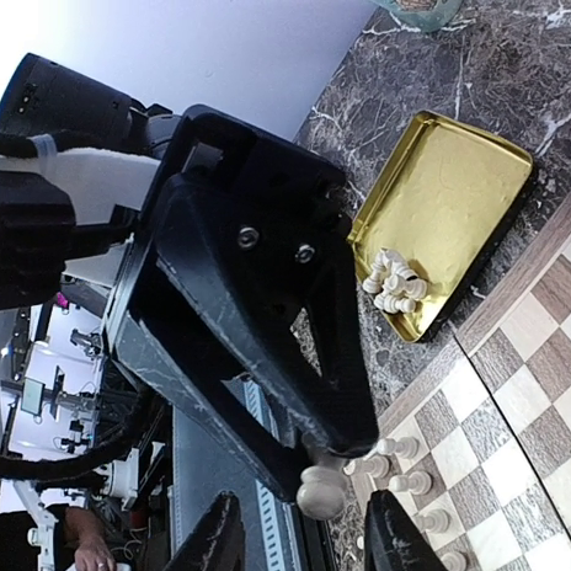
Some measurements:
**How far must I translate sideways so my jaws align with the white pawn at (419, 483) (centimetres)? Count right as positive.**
7.4

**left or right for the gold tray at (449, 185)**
right

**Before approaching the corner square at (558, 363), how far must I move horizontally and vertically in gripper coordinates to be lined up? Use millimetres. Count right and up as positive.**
(137, -30)

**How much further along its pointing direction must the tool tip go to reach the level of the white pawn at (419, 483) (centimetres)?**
10.9

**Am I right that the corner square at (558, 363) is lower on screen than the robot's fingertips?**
no

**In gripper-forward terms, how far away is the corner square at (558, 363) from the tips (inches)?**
4.0

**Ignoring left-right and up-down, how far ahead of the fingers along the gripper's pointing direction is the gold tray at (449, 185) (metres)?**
0.289

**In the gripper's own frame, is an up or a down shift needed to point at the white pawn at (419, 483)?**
down

